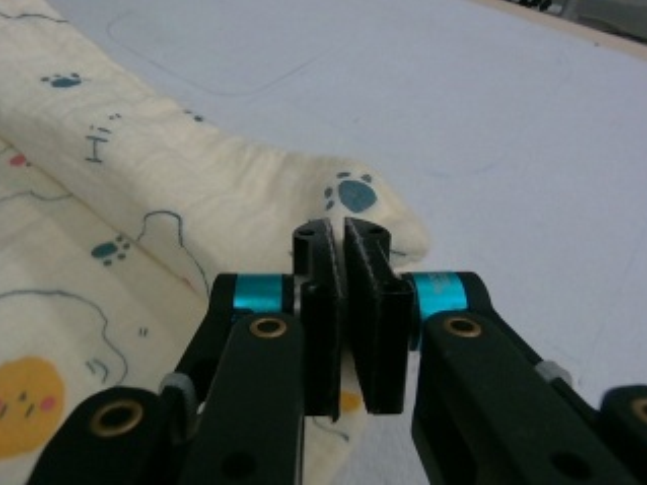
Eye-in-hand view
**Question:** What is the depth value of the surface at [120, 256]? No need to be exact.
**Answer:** roughly 18 centimeters

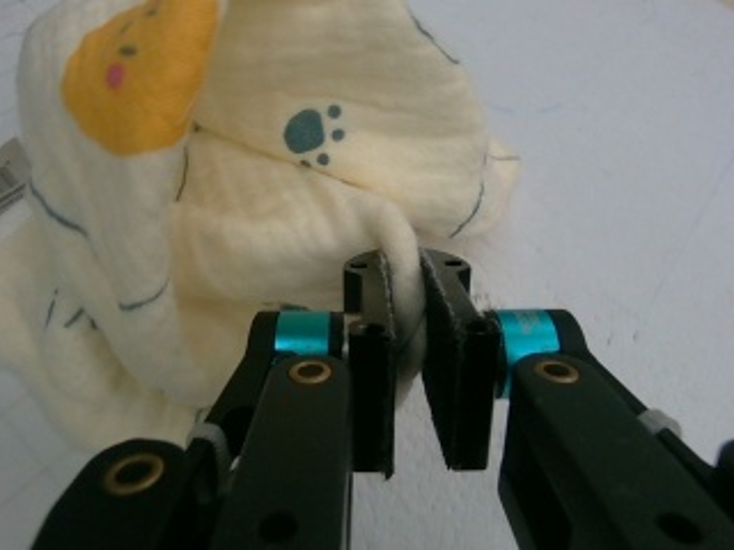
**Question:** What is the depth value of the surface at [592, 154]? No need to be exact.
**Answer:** roughly 21 centimeters

